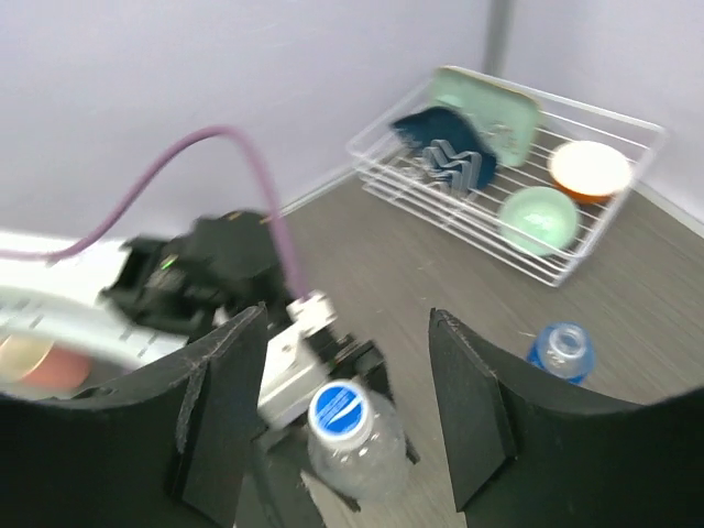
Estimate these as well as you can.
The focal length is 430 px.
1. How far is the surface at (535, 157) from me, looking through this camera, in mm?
774 mm
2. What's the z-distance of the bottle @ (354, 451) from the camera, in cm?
22.2 cm
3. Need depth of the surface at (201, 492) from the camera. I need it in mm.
86 mm
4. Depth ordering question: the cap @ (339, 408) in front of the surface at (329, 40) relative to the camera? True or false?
True
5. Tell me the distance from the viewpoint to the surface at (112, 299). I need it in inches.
12.9 in
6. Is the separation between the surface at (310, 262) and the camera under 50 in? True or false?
True
